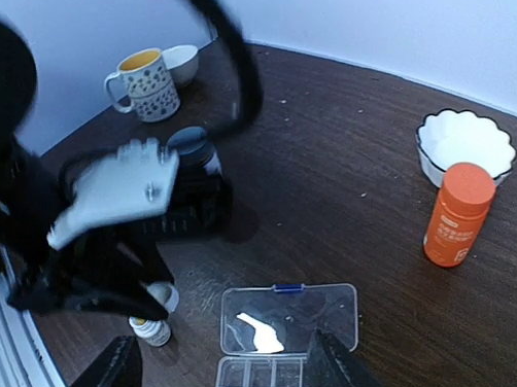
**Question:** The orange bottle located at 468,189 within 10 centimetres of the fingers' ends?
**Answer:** No.

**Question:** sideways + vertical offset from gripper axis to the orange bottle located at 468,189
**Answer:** 21.4 centimetres to the right, then 3.2 centimetres down.

